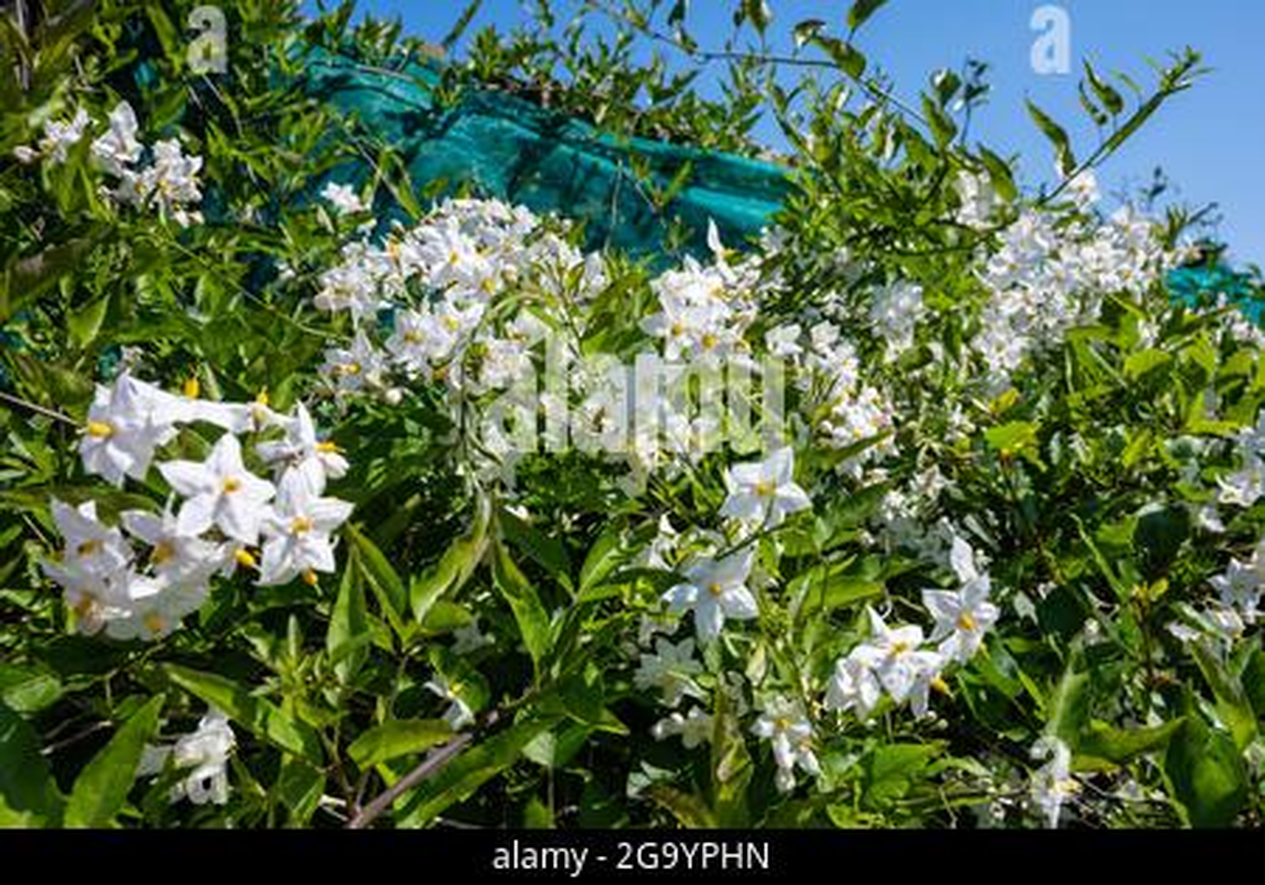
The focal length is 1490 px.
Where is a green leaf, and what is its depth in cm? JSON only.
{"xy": [251, 712], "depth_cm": 37.0}
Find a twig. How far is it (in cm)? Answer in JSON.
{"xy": [417, 776], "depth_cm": 38.2}
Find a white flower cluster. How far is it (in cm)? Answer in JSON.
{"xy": [192, 509], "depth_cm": 36.5}
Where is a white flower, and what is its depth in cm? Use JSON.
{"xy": [962, 608], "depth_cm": 48.2}
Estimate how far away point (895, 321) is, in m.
0.687
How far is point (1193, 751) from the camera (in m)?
0.404
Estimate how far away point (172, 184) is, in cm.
70.5
